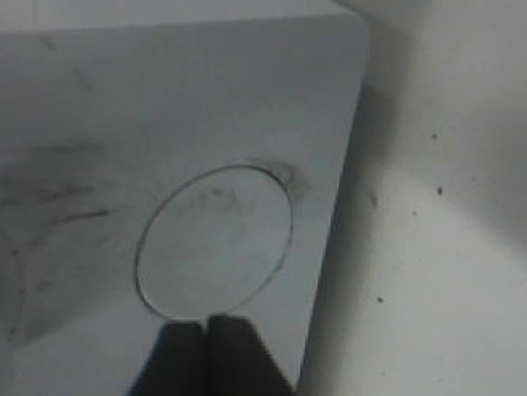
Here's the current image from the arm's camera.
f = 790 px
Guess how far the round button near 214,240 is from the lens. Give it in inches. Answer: Approximately 6.2 in
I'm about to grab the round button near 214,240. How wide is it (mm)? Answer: Approximately 36 mm
